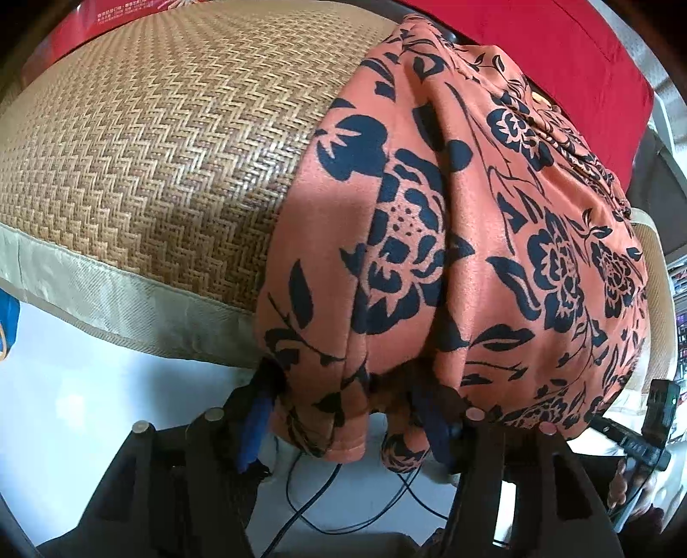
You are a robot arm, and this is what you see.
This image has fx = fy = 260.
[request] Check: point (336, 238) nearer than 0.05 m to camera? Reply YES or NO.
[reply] NO
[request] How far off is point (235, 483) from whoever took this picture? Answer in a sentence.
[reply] The camera is 0.054 m from point (235, 483).
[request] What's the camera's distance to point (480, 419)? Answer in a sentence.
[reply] I'd estimate 0.067 m.
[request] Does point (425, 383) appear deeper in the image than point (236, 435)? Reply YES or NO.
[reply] YES
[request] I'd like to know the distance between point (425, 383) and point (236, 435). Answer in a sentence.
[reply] The distance is about 0.065 m.
